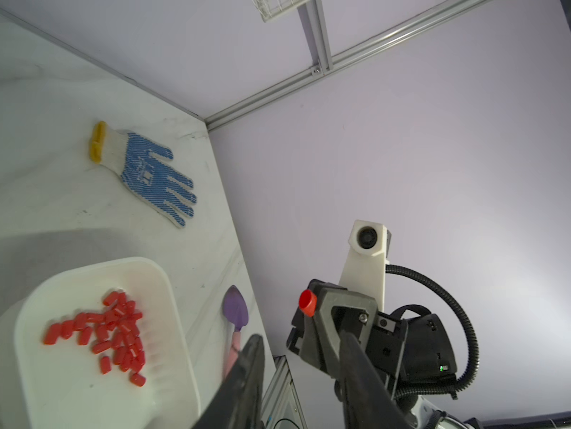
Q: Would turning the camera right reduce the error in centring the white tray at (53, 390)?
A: no
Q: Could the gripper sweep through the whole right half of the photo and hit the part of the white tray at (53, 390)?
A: no
